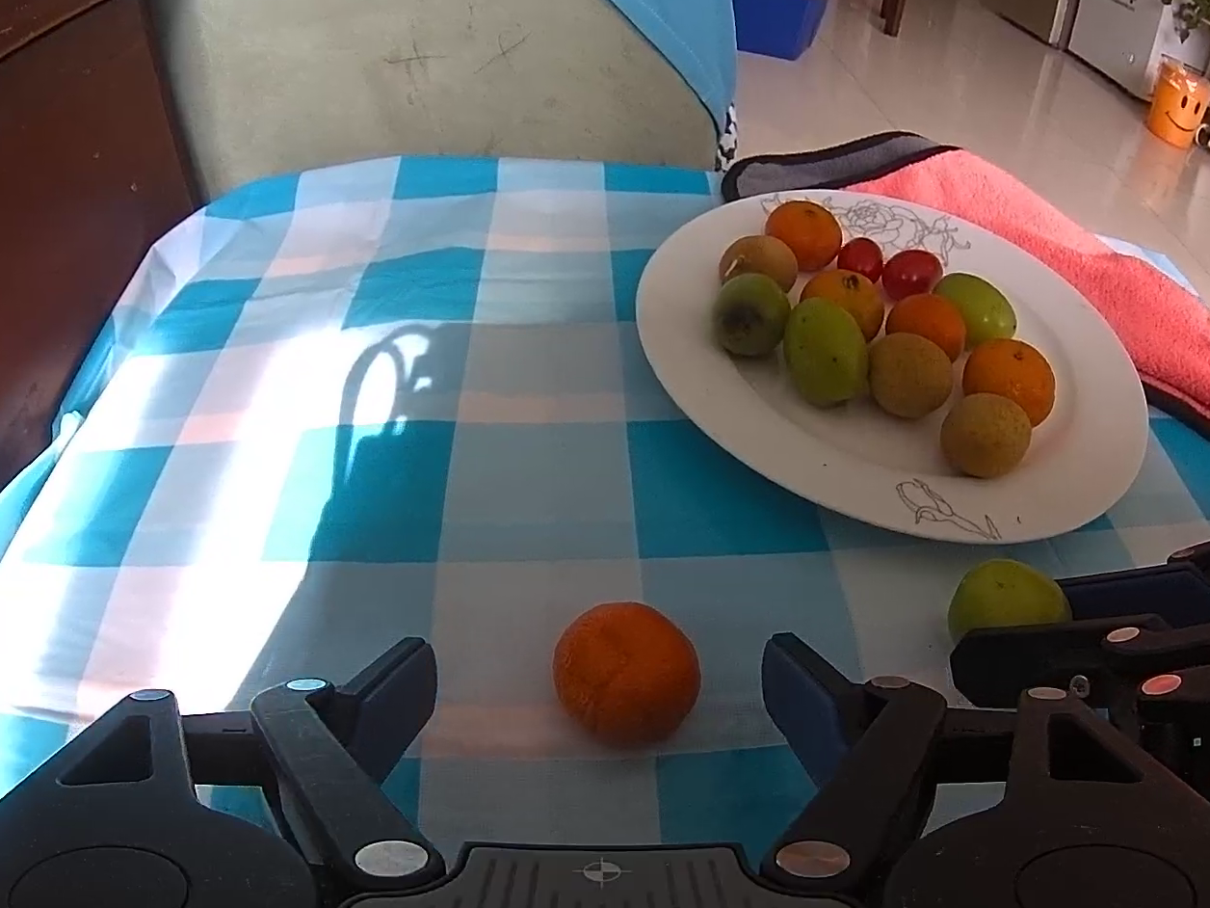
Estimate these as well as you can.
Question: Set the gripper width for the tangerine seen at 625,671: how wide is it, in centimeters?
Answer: About 3.4 centimeters.

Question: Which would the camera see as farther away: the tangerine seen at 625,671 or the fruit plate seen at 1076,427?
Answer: The fruit plate.

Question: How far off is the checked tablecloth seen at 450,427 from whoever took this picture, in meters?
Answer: About 0.234 meters.

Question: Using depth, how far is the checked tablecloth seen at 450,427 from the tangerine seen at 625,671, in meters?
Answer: About 0.115 meters.

